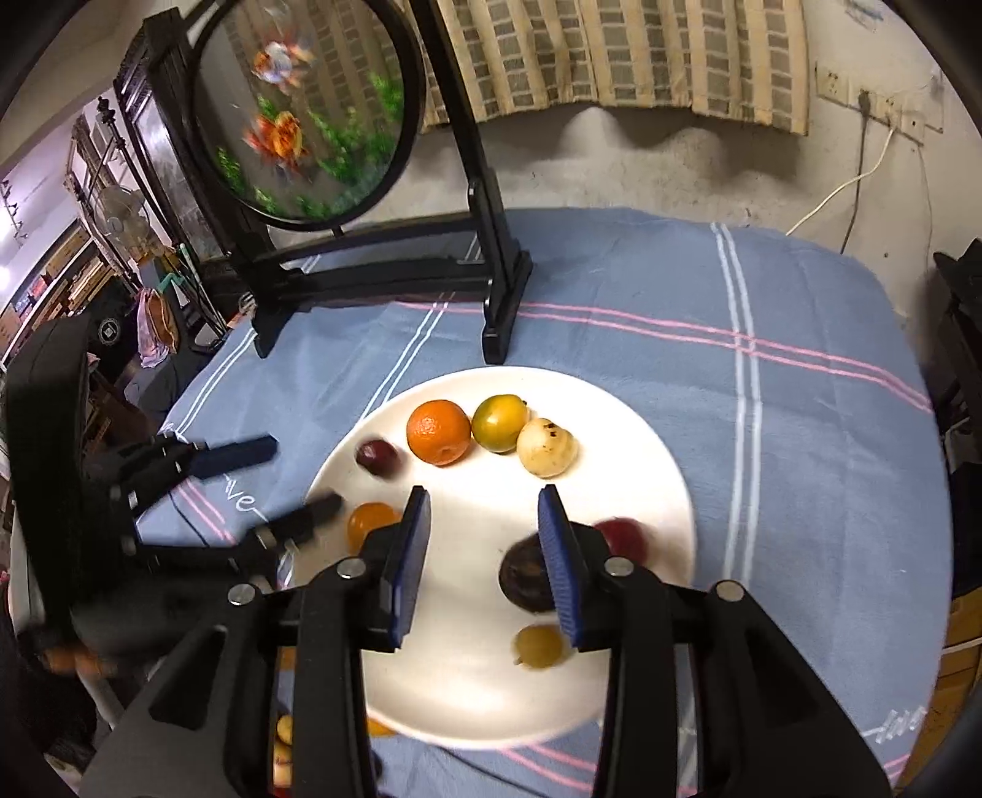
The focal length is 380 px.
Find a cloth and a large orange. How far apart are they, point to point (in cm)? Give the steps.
Cloth: at (765, 356), depth ≈ 24.3 cm
Large orange: at (437, 428), depth ≈ 25.0 cm
Gap in the image plane ≈ 26.4 cm
Depth gap = 25.0 − 24.3 = 0.7 cm
Total distance = √(gap in the image plane² + depth gap²) = √(26.4² + 0.7²) = 26.4 cm
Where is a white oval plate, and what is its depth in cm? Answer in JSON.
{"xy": [455, 688], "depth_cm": 17.3}
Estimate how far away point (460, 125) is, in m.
0.232
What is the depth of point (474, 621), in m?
0.202
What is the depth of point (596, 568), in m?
0.076
